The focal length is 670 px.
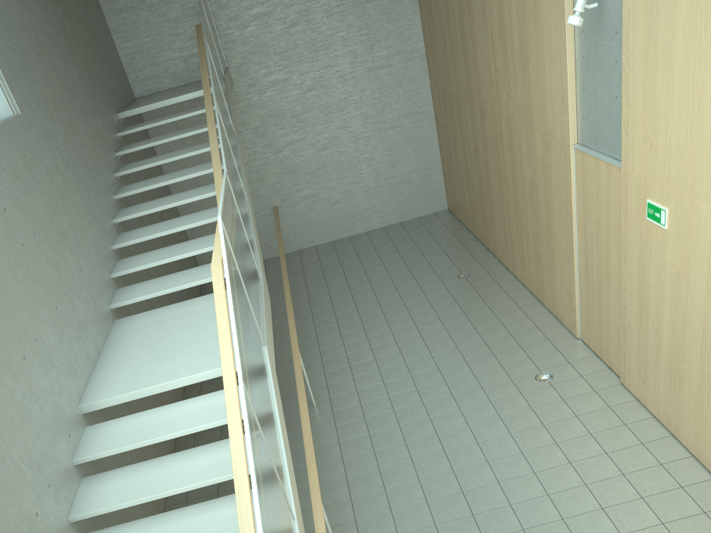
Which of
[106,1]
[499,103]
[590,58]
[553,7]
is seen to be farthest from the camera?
[106,1]

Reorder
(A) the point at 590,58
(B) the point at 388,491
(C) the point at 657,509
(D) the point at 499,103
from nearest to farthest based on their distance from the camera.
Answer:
(C) the point at 657,509
(B) the point at 388,491
(A) the point at 590,58
(D) the point at 499,103

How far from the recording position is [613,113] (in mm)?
6047

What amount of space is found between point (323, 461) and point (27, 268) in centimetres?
306

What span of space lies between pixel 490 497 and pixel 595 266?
105 inches

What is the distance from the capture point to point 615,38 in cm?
583

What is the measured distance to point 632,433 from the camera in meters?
5.75

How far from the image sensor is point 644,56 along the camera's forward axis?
5282 mm

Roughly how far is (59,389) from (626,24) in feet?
16.1

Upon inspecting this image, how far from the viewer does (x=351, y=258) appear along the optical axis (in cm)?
1181

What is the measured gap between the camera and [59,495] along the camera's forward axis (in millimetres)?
4289

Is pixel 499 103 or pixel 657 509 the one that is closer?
pixel 657 509

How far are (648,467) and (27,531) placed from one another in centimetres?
468

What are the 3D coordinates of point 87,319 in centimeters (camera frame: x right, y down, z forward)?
(-239, 47, 606)

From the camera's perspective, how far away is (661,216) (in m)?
5.31

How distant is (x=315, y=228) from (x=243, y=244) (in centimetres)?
687

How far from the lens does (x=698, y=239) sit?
15.9 ft

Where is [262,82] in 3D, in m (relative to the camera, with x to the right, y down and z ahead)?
(-1.49, -2.81, 12.06)

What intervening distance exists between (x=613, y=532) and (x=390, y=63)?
30.2 feet

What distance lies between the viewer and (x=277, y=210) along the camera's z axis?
12316 millimetres

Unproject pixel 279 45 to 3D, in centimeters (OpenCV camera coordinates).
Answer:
(-118, -331, 1194)

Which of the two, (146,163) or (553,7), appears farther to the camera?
(146,163)

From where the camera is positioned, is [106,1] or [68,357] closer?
[68,357]
